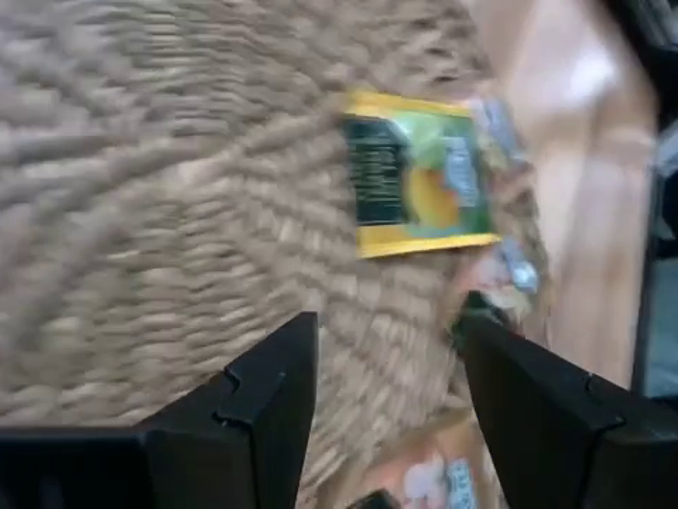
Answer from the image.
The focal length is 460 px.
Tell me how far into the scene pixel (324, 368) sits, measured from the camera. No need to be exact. Around 150mm.
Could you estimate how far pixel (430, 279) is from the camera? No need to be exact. That's 187mm.
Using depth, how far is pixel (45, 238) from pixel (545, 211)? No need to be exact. 248mm or so.
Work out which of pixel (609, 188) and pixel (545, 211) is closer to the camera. Pixel (545, 211) sits closer.
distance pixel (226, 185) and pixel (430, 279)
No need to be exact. Approximately 90mm.
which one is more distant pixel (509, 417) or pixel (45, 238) Pixel (45, 238) is further away.
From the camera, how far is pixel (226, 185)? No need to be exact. It's 145mm away.
